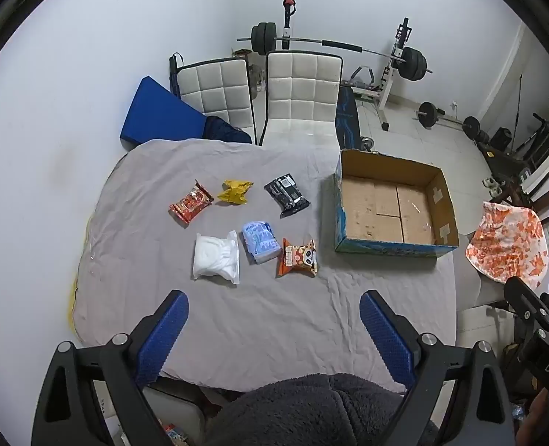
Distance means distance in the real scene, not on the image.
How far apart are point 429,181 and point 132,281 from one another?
0.930 metres

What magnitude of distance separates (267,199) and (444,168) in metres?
1.972

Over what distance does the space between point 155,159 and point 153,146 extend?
0.068 m

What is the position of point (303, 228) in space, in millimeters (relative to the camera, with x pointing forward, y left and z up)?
(579, -76, -14)

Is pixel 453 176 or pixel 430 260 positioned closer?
pixel 430 260

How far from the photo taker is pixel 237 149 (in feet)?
2.305

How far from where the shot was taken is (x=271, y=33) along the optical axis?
4.389 ft

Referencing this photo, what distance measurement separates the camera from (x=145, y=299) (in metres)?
0.488

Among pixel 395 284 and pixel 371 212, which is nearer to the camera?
pixel 395 284

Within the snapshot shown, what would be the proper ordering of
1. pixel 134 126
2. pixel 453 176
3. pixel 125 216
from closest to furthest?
pixel 125 216, pixel 134 126, pixel 453 176

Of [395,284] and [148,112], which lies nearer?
[395,284]

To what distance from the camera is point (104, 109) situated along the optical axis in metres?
0.550

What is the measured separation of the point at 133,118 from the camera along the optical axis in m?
0.681

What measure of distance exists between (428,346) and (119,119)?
0.976 meters

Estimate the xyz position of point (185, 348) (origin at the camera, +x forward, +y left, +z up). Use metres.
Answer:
(0.442, 0.209, -0.295)

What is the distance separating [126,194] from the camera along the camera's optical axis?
61.8 centimetres

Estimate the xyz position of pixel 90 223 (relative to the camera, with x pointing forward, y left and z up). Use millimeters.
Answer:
(564, 608, 4)

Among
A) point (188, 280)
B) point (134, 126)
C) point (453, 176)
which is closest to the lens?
point (188, 280)

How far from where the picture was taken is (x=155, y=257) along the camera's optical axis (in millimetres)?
540

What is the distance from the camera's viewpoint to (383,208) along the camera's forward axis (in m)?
0.600

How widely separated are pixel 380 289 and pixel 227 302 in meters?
0.376

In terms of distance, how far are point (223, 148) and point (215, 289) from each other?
17.89 inches

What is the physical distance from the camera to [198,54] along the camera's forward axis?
106.8cm
